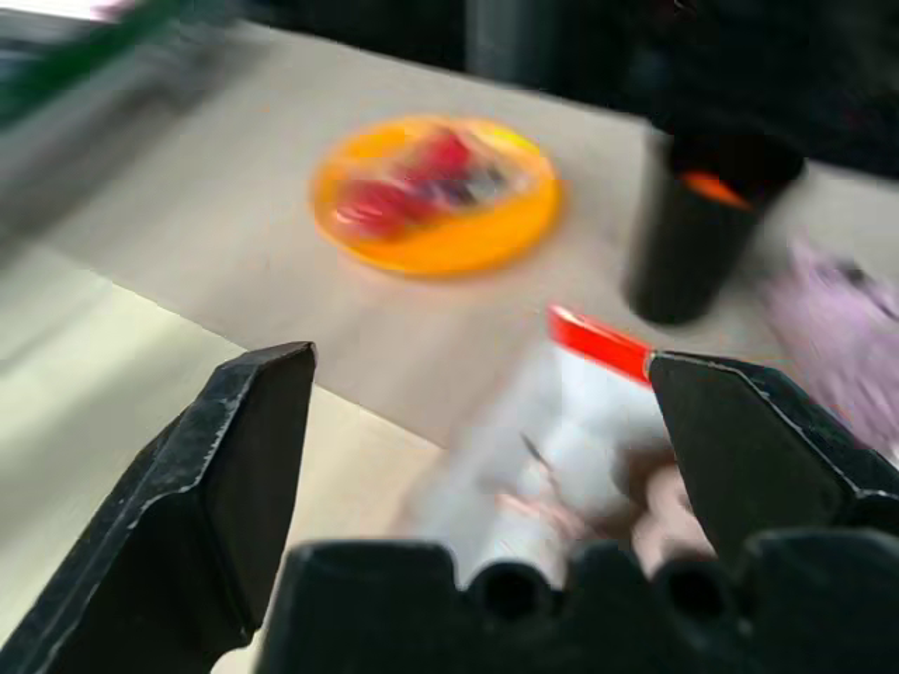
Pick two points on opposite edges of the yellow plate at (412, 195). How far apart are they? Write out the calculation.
Physical span: about 19.2 cm
Edges: (312, 195), (559, 195)
Span in pixels = 559 - 312 = 247 px
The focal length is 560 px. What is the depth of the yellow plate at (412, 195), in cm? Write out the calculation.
Distance from the camera = focal length * physical span / span in pixels = 560 * 19.2 / 247 = 43.5 cm
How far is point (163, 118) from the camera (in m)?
0.528
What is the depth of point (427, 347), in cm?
34.5
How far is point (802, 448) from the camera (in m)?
0.065
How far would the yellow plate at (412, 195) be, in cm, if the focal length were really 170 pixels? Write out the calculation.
Distance from the camera = focal length * physical span / span in pixels = 170 * 19.2 / 247 = 13.2 cm
